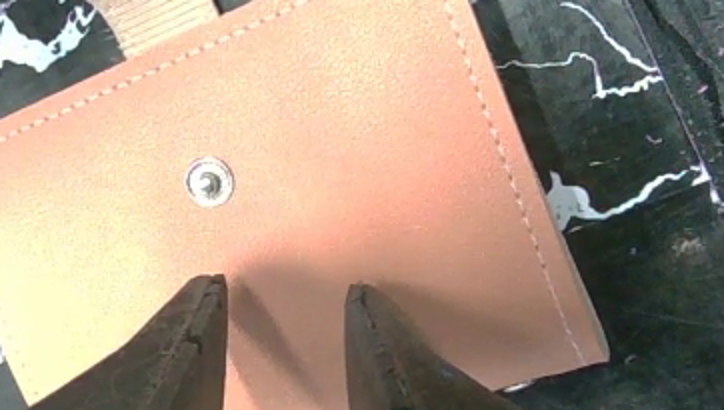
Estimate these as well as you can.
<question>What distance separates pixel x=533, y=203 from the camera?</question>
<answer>Approximately 13.8 cm.</answer>
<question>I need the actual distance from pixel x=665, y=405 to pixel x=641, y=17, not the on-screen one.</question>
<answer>Approximately 6.7 cm.</answer>
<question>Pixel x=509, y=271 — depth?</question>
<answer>Approximately 14.1 cm.</answer>
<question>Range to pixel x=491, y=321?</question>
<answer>Approximately 14.4 cm.</answer>
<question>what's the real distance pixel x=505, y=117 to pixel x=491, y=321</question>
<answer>Approximately 3.3 cm.</answer>
